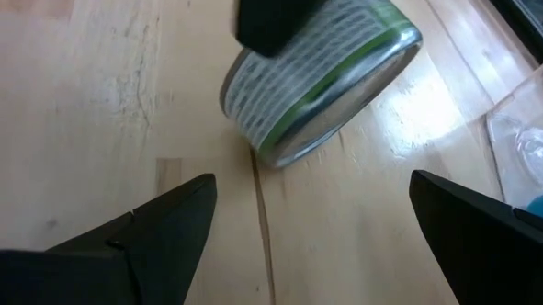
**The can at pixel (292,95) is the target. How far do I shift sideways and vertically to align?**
left 1.0 cm, up 3.4 cm

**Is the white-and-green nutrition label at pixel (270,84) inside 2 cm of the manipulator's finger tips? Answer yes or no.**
no

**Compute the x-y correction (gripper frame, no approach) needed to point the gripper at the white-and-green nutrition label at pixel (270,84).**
left 1.8 cm, up 3.7 cm

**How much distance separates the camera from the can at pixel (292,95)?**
approximately 10.2 cm

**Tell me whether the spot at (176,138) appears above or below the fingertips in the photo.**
above

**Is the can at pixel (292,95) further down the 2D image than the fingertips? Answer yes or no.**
no

